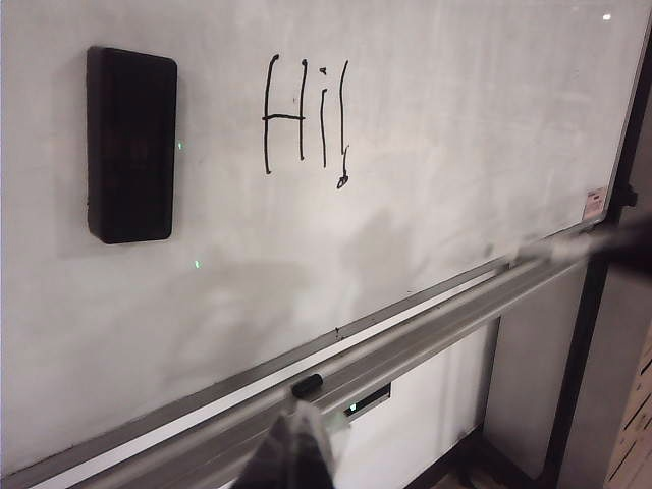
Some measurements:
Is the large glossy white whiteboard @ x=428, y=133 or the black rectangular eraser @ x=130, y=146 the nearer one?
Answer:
The black rectangular eraser.
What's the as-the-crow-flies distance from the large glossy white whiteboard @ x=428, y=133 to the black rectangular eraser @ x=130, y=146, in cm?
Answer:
34.9 centimeters.
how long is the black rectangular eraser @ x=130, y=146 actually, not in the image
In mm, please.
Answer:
125 millimeters.
